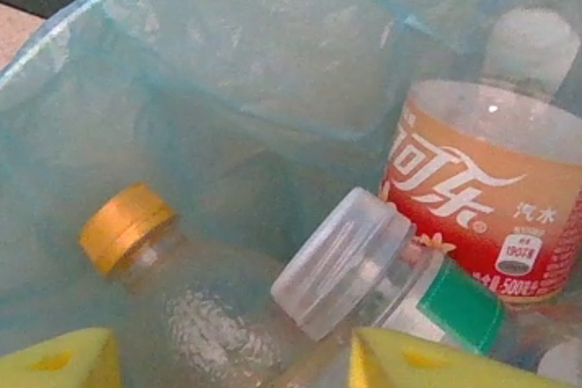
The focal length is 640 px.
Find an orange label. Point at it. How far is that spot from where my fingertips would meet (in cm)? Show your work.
Where the fingertips would meet: at (233, 359), depth ≈ 9.3 cm
Orange label: at (509, 212), depth ≈ 16.9 cm
Forward = object depth - fingertip depth = 16.9 - 9.3 = 7.6 cm
Right of the fingertips ≈ 7.5 cm
Down from the fingertips ≈ -1.1 cm
Total distance = √(forward² + right² + down²) = √(7.6² + 7.5² + (-1.1)²) = 10.7 cm
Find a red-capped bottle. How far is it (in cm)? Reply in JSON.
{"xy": [517, 119], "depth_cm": 17.0}
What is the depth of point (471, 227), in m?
0.17
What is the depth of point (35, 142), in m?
0.19
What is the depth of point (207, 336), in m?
0.18
